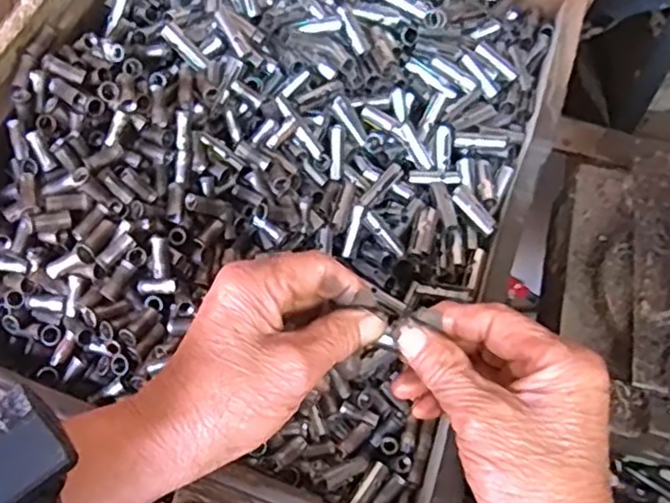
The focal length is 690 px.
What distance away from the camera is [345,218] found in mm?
491

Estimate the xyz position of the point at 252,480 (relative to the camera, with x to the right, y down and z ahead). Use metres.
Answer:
(-0.047, 0.127, 0.372)

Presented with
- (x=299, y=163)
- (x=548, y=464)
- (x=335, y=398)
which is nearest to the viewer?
(x=548, y=464)

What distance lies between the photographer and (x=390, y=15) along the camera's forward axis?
529 mm

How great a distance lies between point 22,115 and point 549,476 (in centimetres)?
34.6

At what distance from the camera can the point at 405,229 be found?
499 mm

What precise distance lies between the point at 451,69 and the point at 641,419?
0.890 feet

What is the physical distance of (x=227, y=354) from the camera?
0.284 meters

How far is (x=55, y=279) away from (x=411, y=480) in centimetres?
24.6

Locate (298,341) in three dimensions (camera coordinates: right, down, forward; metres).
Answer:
(-0.017, 0.040, 0.300)

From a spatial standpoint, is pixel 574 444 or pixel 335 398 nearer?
pixel 574 444

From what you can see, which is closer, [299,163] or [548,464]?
[548,464]

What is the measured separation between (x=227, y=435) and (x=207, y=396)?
0.060 feet

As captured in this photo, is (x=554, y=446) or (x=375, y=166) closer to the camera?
(x=554, y=446)

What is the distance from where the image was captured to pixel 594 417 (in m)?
0.296

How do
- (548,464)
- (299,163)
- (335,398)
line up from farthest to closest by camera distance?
(299,163) > (335,398) > (548,464)

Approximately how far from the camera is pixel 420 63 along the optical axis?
0.534 meters

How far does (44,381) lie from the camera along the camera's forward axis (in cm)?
38.5

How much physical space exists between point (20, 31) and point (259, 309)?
0.260m

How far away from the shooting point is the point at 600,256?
0.498m

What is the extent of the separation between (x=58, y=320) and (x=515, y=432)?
26.8cm

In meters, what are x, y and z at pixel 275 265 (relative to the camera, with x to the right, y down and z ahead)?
(-0.028, 0.007, 0.306)

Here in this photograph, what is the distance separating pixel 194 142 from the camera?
44.3 centimetres
